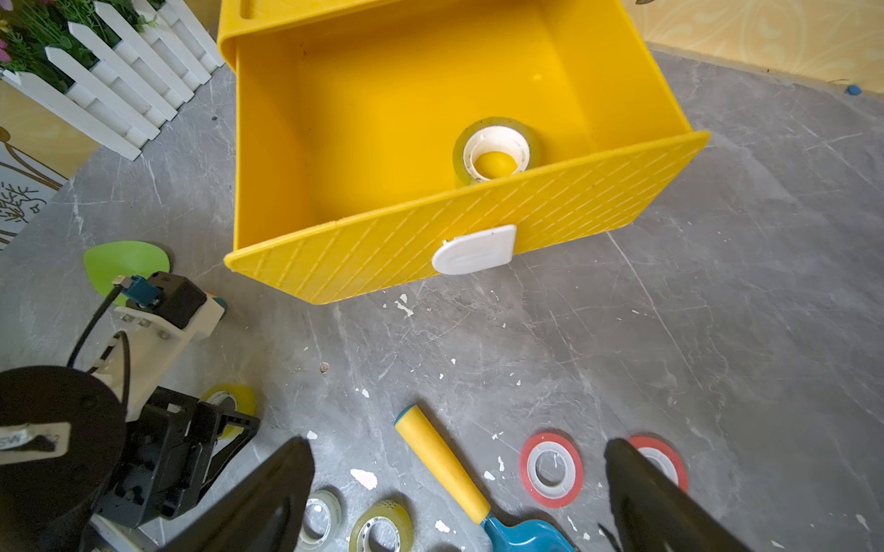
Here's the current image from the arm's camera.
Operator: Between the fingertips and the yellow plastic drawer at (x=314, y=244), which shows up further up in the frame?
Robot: the yellow plastic drawer at (x=314, y=244)
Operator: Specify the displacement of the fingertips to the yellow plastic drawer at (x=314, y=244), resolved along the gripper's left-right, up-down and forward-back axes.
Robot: left 5.1 cm, then up 4.7 cm, then forward 4.5 cm
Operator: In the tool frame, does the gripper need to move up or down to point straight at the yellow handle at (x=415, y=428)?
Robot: down
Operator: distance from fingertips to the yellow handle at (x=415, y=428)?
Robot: 18.5 cm
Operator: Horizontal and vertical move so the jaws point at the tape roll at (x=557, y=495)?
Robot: right 8.5 cm, then down 17.6 cm
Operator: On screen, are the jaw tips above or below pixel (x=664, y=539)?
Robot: above
